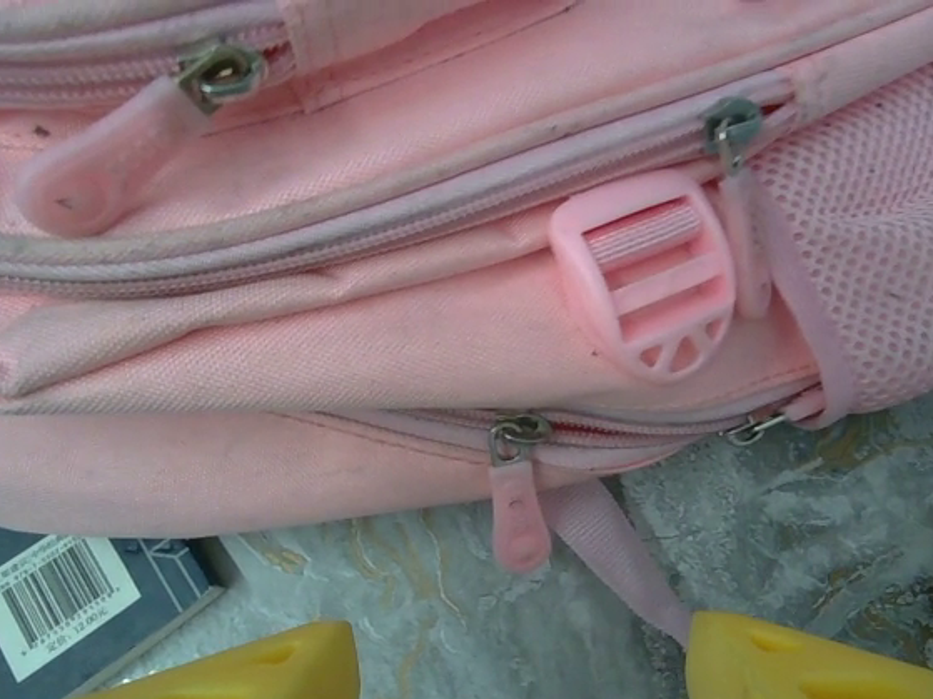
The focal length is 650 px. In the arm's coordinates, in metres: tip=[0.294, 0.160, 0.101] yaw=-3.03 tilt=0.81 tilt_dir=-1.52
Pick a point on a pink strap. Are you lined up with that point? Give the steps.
Pink strap: at (585, 516)
Going straight down, the gripper lands at: (500, 642)
Error right in the image ≈ 0.021 m
Error up in the image ≈ 0.031 m
Image right, in the arm's axes = (cos(yaw), sin(yaw)) = (cos(-3.03), sin(-3.03)) = (-0.994, -0.111)
Image up, in the arm's axes = (-sin(yaw), cos(yaw)) = (0.111, -0.994)
Move = error right × image right + error up × image up = 0.021 × (-0.994, -0.111) + 0.031 × (0.111, -0.994) = (-0.017, -0.033) m
Target = tip + move = (0.294, 0.160) + (-0.017, -0.033) = (0.277, 0.127) m
Length of the move = √((-0.017)² + (-0.033)²) = 0.037 m
Lined up (within 0.02 m)? 0.037 ≥ 0.02, so no
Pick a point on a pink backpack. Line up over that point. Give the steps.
Pink backpack: at (324, 259)
Going straight down, the gripper lands at: (500, 642)
Error right in the image ≈ -0.032 m
Error up in the image ≈ 0.056 m
Image right, in the arm's axes = (cos(yaw), sin(yaw)) = (cos(-3.03), sin(-3.03)) = (-0.994, -0.111)
Image up, in the arm's axes = (-sin(yaw), cos(yaw)) = (0.111, -0.994)
Move = error right × image right + error up × image up = -0.032 × (-0.994, -0.111) + 0.056 × (0.111, -0.994) = (0.038, -0.052) m
Target = tip + move = (0.294, 0.160) + (0.038, -0.052) = (0.332, 0.108) m
Length of the move = √(0.038² + (-0.052)²) = 0.064 m
Lined up already (within 0.02 m)? 0.064 ≥ 0.02, so no
